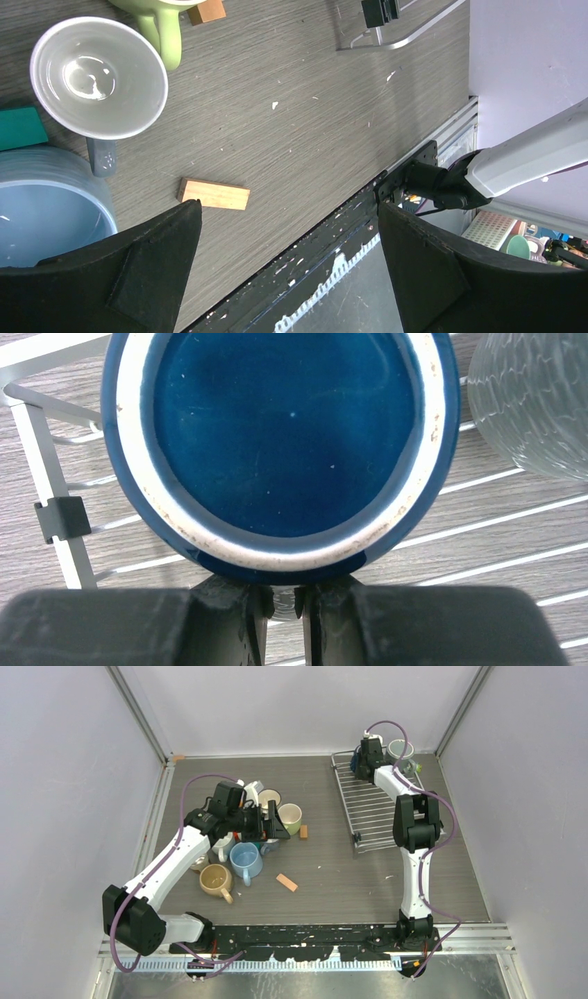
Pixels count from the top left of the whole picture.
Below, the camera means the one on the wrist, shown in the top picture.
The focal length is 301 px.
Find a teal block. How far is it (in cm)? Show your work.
Position in the image: (20, 128)
Edge pixels: (17, 108), (24, 146)
Span in the image = sqrt((24 - 17)^2 + (146 - 108)^2) = 39 px
Actual span: about 2.6 cm
Distance = focal length * actual span / span in the image = 301 * 2.6 / 39 = 20.1 cm
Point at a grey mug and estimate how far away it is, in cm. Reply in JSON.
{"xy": [100, 76], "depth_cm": 23.4}
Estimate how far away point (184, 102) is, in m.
0.289
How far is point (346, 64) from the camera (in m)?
0.414
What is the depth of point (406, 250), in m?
0.111
